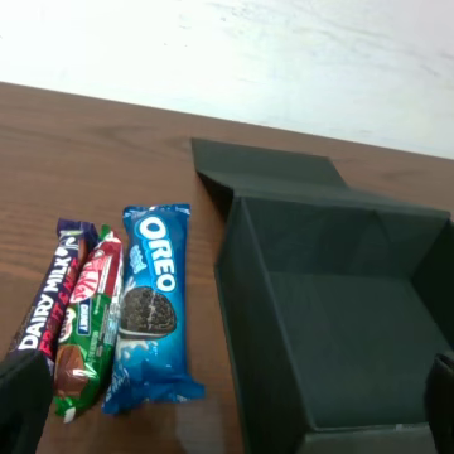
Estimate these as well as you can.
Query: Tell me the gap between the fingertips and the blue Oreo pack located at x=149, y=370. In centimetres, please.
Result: 14.6
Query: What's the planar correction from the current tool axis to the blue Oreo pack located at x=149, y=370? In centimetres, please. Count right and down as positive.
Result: -4.7, 9.8
